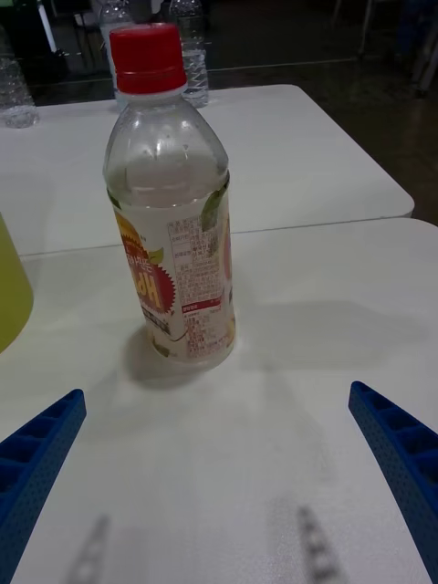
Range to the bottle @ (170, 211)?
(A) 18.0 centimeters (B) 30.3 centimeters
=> (A)
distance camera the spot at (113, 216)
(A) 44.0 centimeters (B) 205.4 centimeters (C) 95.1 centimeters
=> (A)
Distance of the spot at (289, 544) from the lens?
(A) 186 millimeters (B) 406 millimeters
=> (A)
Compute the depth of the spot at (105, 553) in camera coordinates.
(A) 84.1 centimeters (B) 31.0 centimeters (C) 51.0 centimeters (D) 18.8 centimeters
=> (D)
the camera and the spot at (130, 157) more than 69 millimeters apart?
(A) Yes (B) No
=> (A)
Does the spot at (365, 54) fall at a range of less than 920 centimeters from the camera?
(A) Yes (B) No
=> (A)
